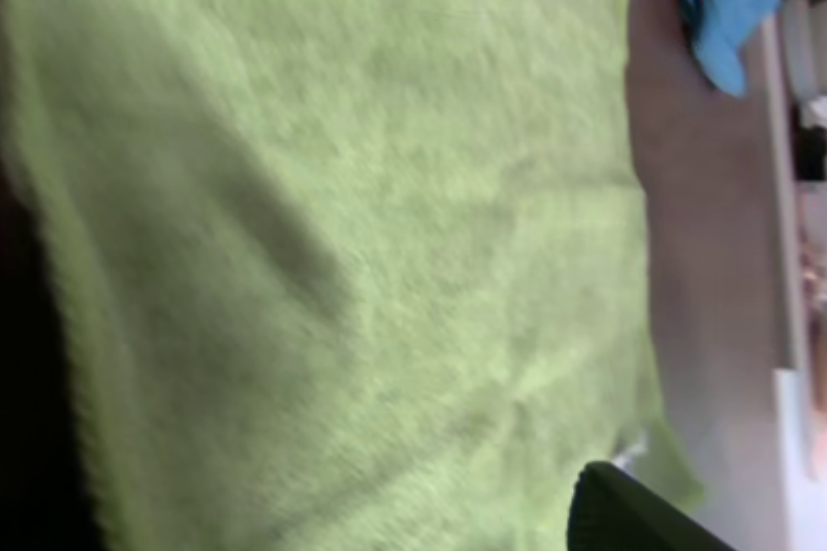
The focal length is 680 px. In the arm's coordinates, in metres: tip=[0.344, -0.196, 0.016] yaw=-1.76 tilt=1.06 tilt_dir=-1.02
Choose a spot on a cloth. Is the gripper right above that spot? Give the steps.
Cloth: at (336, 233)
Where the gripper would land: (227, 477)
Offset right in the picture ≈ 0.026 m
Offset up in the picture ≈ 0.044 m
Picture right, in the arm's axes = (cos(yaw), sin(yaw)) = (cos(-1.76), sin(-1.76)) = (-0.188, -0.982)
Picture up, in the arm's axes = (-sin(yaw), cos(yaw)) = (0.982, -0.188)
Move = offset right × picture right + offset up × picture up = 0.026 × (-0.188, -0.982) + 0.044 × (0.982, -0.188) = (0.038, -0.034) m
New position = tip + move = (0.344, -0.196) + (0.038, -0.034) = (0.382, -0.230) m
Distance to move = √(0.038² + (-0.034)²) = 0.051 m
Lined up (within 0.02 m)? 0.051 ≥ 0.02, so no
